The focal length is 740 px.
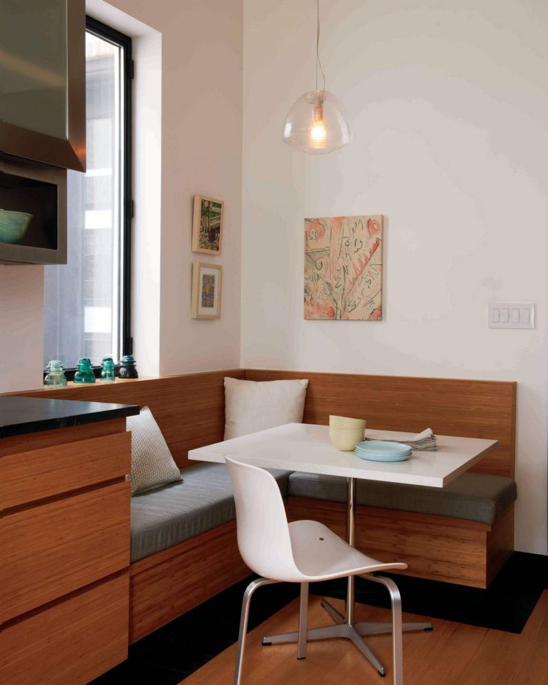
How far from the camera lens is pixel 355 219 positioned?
396 cm

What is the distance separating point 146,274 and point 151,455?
1.09 meters

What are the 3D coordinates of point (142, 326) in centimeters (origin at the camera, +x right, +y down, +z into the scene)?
(-65, -8, 372)

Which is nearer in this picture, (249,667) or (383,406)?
(249,667)

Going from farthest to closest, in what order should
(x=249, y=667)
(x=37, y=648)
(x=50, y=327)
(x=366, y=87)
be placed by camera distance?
1. (x=366, y=87)
2. (x=50, y=327)
3. (x=249, y=667)
4. (x=37, y=648)

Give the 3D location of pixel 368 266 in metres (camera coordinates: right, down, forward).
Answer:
(0.50, -0.40, 3.91)

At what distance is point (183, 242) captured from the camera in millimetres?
3822

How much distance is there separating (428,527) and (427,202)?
1.63m

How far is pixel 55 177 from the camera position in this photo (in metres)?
2.55

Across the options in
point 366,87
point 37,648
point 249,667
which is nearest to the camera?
point 37,648

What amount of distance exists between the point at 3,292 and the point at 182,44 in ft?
5.86

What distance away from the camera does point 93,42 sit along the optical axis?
3.49m

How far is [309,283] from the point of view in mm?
4094

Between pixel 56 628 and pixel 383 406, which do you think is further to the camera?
pixel 383 406

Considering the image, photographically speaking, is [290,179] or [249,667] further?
[290,179]

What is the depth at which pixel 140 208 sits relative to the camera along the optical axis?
3.71 meters

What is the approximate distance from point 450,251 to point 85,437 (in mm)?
2237

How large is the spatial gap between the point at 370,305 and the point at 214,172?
3.66ft

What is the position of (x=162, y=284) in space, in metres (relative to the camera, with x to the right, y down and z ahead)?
(-0.55, -0.29, 3.68)

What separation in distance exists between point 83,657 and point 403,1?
3376mm

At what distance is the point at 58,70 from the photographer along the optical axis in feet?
8.23

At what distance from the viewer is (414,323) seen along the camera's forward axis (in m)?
3.83

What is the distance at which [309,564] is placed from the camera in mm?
2072
